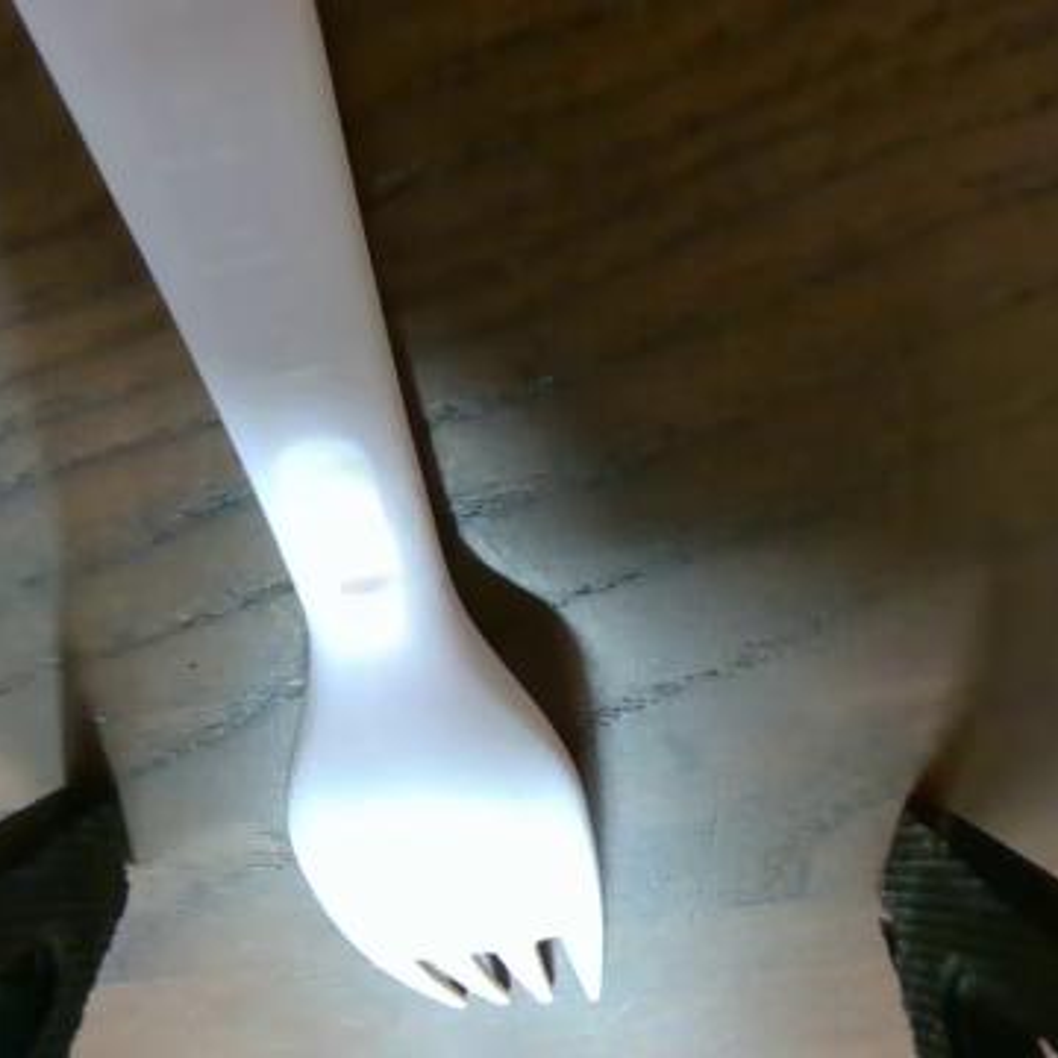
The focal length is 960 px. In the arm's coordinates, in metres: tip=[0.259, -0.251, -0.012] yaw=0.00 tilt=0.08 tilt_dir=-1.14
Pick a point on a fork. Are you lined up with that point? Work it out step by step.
Fork: at (442, 847)
Spot straight below the gripper: (494, 874)
Offset right in the image ≈ -0.005 m
Offset up in the image ≈ 0.009 m
Image right, in the arm's axes = (cos(yaw), sin(yaw)) = (cos(0.00), sin(0.00)) = (1.000, 0.000)
Image up, in the arm's axes = (-sin(yaw), cos(yaw)) = (0.000, 1.000)
Move = offset right · image right + offset up · image up = -0.005 · (1.000, 0.000) + 0.009 · (0.000, 1.000) = (-0.005, 0.009) m
New position = tip + move = (0.259, -0.251) + (-0.005, 0.009) = (0.254, -0.242) m
Distance to move = √((-0.005)² + 0.009²) = 0.010 m
Lined up (within 0.02 m)? 0.010 < 0.02, so yes
